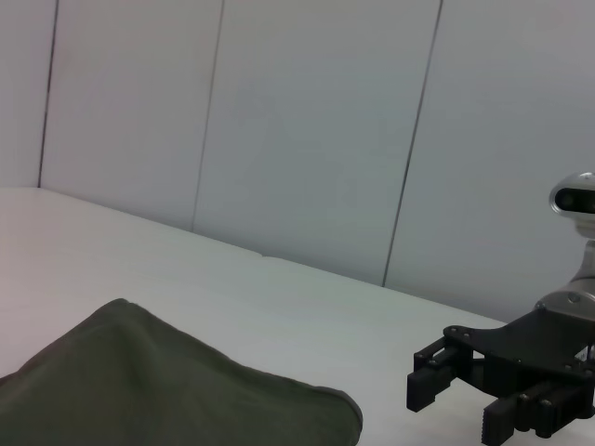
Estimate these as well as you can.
[request] Estimate the camera's range to point x=192, y=26. Give it in mm.
[reply] 1020 millimetres
[request] Could you work out the distance between point x=493, y=99 and point x=192, y=26 (mm)?
[reply] 535 millimetres
[request] How far apart, point to point, are point x=526, y=139 and point x=81, y=209 (mm)?
[reply] 767 millimetres
